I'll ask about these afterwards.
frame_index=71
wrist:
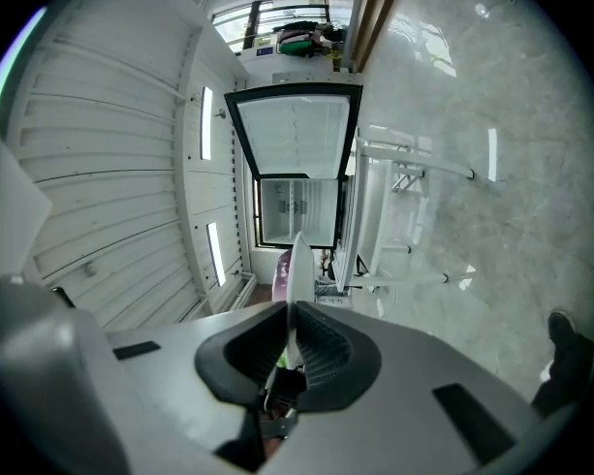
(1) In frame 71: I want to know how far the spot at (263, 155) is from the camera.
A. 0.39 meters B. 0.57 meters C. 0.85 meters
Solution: B
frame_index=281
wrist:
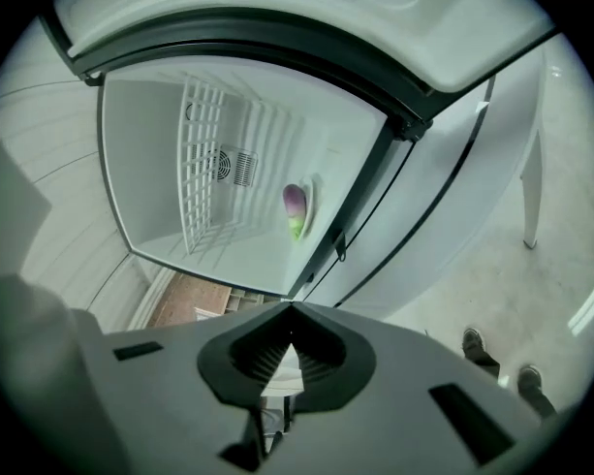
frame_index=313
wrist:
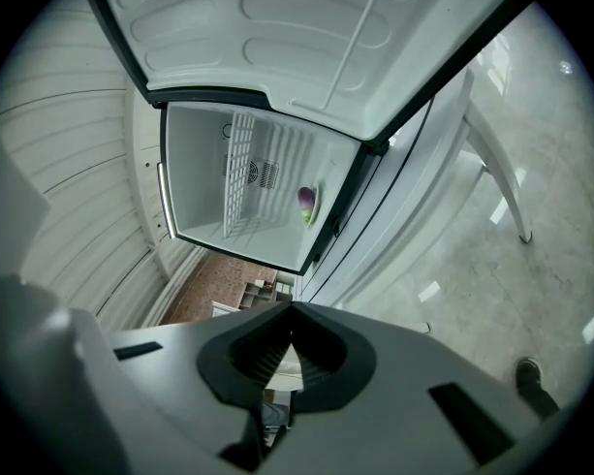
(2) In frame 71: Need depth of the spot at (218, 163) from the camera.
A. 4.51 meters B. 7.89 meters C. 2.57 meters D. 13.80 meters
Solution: C
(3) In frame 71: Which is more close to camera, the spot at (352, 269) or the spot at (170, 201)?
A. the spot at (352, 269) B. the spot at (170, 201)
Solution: A
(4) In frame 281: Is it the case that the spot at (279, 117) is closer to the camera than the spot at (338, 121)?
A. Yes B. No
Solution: B
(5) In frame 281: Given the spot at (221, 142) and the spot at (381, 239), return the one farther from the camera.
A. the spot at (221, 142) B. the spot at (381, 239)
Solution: A
